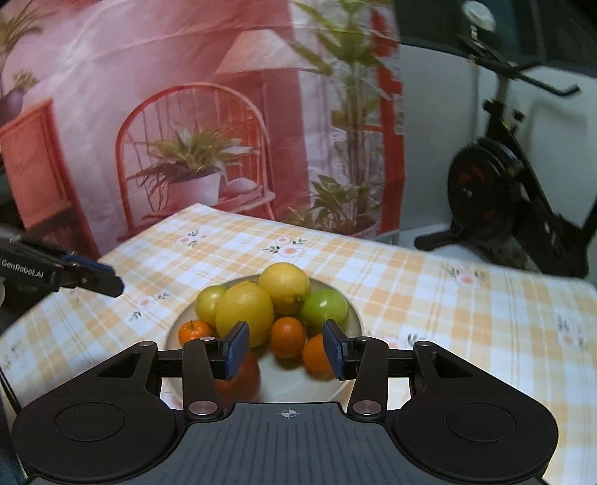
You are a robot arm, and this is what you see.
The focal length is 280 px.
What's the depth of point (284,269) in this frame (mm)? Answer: 288
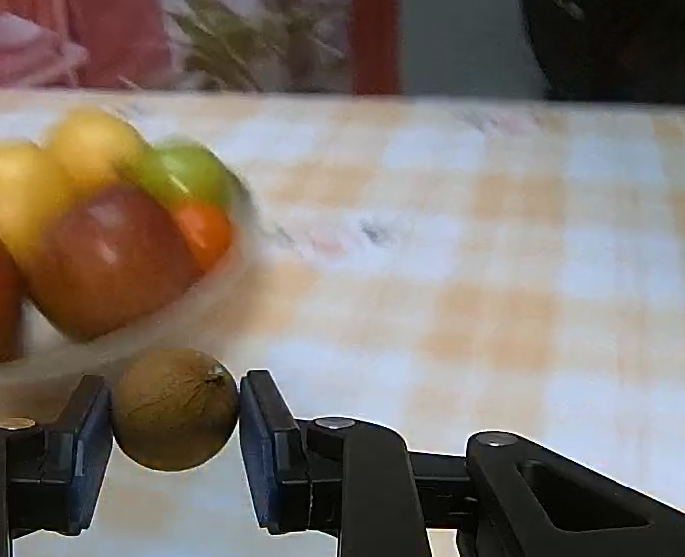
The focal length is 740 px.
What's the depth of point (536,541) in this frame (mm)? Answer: 70
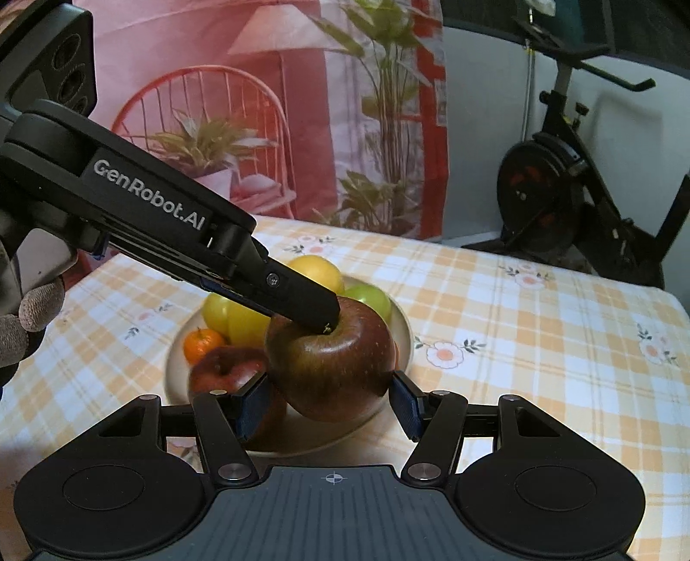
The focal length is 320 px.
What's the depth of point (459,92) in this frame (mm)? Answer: 1065
